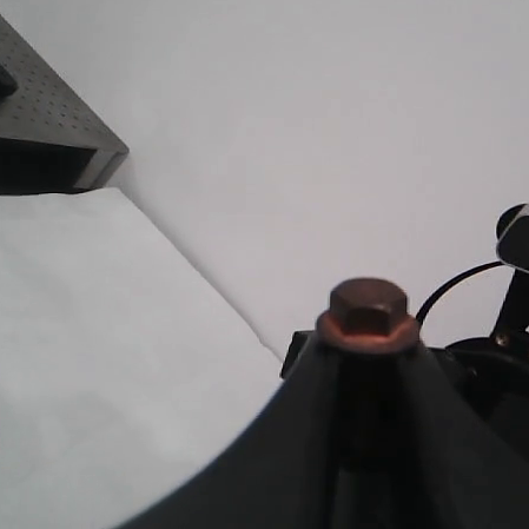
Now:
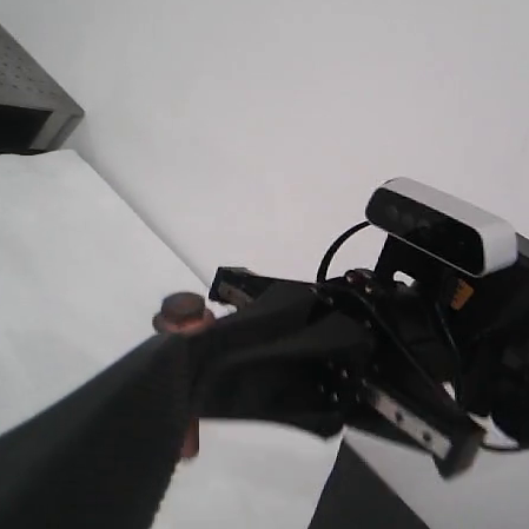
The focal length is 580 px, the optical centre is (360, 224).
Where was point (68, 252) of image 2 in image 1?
[111, 295]
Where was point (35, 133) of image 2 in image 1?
[80, 172]
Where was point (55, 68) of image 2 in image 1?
[101, 107]
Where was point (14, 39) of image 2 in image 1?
[61, 78]
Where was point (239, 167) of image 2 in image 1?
[286, 202]
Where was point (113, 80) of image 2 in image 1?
[158, 117]
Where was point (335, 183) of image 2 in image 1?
[387, 217]
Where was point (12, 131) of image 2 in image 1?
[57, 170]
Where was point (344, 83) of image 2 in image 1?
[395, 111]
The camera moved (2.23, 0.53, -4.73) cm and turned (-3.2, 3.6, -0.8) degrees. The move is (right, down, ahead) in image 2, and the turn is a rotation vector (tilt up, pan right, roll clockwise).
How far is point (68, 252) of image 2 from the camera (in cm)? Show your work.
Same point in image 1: (111, 295)
Lens distortion: small
Without the rotation = (111, 295) rotated by (3.2, -3.6, 0.8) degrees = (67, 260)
Shift in y = 260 - 252 = 8 px, too small to triangulate
Depth ≈ 68.7 cm
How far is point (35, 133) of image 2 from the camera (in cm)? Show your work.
Same point in image 1: (80, 172)
Lens distortion: small
Without the rotation = (80, 172) rotated by (3.2, -3.6, 0.8) degrees = (32, 132)
Shift in x = 32 - 35 = -3 px, too small to triangulate
Depth ≈ 81.9 cm
